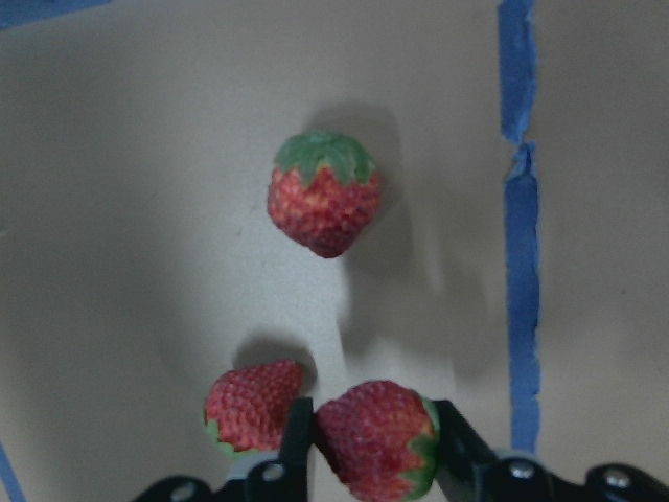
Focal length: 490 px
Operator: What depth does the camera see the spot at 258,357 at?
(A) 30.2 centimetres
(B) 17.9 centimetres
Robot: (B) 17.9 centimetres
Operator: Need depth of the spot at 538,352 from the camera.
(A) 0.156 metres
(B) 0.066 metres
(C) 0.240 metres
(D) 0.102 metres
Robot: (A) 0.156 metres
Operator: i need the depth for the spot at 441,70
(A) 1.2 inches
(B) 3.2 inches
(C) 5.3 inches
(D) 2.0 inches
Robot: (C) 5.3 inches
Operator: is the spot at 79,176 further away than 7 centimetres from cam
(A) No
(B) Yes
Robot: (B) Yes
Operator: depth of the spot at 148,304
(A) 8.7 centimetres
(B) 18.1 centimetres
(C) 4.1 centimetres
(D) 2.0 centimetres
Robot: (B) 18.1 centimetres
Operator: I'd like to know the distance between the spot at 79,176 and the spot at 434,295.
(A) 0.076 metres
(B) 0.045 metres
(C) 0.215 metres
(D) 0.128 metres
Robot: (D) 0.128 metres
